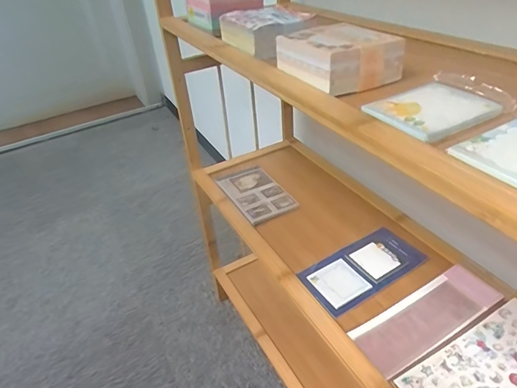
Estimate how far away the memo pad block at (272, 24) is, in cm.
43.2
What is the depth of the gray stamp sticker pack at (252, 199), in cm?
66.7
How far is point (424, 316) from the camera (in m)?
0.450
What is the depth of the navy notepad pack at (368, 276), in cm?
52.0
